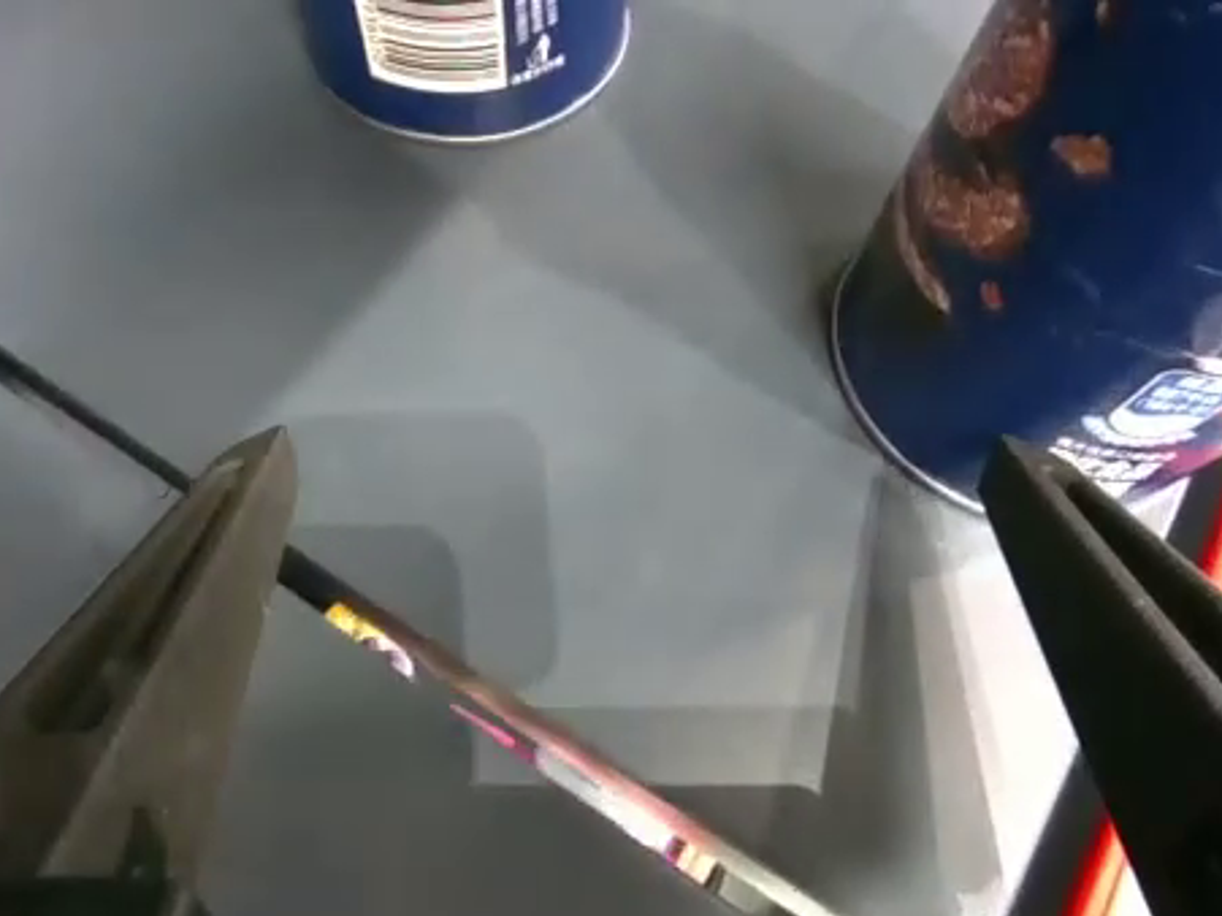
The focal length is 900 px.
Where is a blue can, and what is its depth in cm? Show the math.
Position in the image: (451, 69)
Opposite edges: (318, 71), (613, 71)
Span in the image = 613 - 318 = 295 px
Physical span ≈ 5.9 cm
Depth = focal length · physical span / span in the image = 900 · 5.9 / 295 = 18.0 cm
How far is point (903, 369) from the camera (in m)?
0.14
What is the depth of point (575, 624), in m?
0.14
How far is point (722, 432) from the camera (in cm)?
15.3
